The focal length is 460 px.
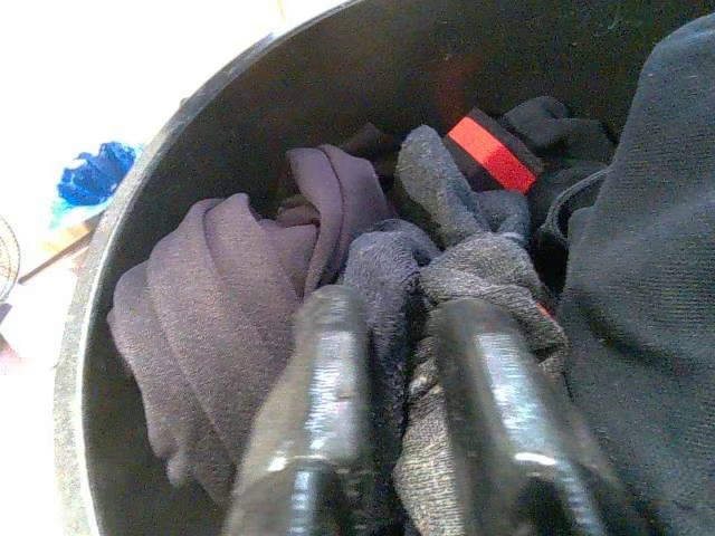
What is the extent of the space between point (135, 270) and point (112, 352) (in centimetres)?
2.7

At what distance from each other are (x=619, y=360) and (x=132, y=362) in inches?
4.72

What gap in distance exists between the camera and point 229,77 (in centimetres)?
19.7

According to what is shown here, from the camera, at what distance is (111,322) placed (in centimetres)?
13.5

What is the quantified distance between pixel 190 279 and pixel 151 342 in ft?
0.069

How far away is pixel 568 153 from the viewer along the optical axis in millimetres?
225

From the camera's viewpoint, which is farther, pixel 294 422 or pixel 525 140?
pixel 525 140

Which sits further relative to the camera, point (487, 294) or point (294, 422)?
point (487, 294)

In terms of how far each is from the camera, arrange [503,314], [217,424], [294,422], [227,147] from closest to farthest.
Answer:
[294,422], [503,314], [217,424], [227,147]

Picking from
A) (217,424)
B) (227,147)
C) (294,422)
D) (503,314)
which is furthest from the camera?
(227,147)

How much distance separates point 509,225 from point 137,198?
135mm

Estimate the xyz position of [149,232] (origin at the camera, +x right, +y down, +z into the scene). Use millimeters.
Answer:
(-80, -13, 173)

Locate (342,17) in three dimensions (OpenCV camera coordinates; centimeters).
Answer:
(-1.1, -14.0, 25.7)

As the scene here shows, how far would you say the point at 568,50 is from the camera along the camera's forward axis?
0.232 metres

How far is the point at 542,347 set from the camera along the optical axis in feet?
0.347

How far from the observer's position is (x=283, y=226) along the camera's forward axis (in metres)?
0.166

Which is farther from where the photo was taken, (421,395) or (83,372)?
(83,372)

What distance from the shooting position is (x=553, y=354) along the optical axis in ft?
0.339

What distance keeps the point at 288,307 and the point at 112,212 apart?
0.274 feet

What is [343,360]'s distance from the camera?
69 millimetres

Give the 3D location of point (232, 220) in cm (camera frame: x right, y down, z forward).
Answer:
(-4.4, -1.6, 15.6)

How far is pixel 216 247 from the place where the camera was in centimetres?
14.7

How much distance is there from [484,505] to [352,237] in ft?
0.313
